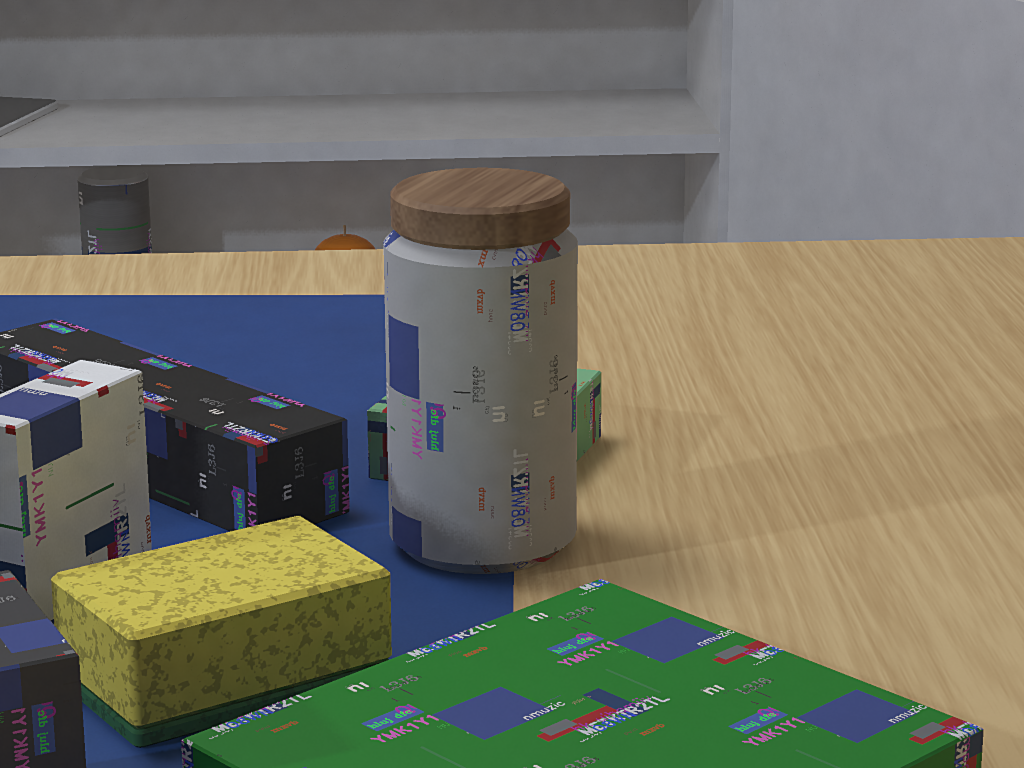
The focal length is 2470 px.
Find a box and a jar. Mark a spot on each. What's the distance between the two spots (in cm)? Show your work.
Box: pixel (206, 432), depth: about 92.4 cm
Jar: pixel (481, 369), depth: about 85.8 cm
Offset across the image: about 10.6 cm
Depth offset = 92.4 - 85.8 = 6.6 cm
Total distance = sqrt(offset across the image^2 + depth offset^2) = sqrt(10.6^2 + 6.6^2) = 12.5 cm
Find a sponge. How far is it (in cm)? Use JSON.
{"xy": [221, 626], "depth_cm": 76.1}
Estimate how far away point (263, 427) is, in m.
0.924
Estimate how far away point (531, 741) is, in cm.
70.5
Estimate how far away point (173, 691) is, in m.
0.757
